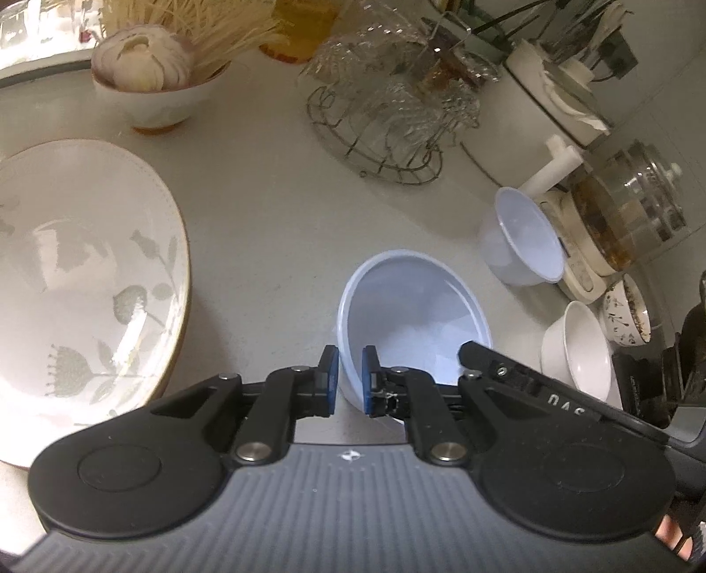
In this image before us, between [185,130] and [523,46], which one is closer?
[185,130]

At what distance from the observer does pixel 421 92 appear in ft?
0.78

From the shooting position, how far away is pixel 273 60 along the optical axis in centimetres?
34.1

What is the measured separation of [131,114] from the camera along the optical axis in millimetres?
177

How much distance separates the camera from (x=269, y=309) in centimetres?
20.9

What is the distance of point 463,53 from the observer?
0.895 feet

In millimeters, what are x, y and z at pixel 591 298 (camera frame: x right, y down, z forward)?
(318, 27, 358)

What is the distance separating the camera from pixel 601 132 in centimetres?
30.3

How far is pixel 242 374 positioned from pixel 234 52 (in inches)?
9.27

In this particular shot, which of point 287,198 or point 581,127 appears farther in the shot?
point 581,127

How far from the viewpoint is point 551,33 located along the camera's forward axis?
0.37m

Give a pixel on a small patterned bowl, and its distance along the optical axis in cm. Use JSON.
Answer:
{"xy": [627, 315], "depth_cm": 35.5}

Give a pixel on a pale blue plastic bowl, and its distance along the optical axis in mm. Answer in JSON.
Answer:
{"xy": [415, 309], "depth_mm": 218}

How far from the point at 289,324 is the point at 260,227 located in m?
0.07

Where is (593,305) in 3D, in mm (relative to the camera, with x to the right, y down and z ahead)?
(381, 44, 425)

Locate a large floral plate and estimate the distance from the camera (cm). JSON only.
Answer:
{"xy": [84, 282], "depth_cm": 14.8}

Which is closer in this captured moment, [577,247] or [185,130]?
[185,130]

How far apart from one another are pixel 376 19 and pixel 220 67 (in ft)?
0.43

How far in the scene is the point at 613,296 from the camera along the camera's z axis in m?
0.39

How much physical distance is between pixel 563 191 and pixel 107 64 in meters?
0.62
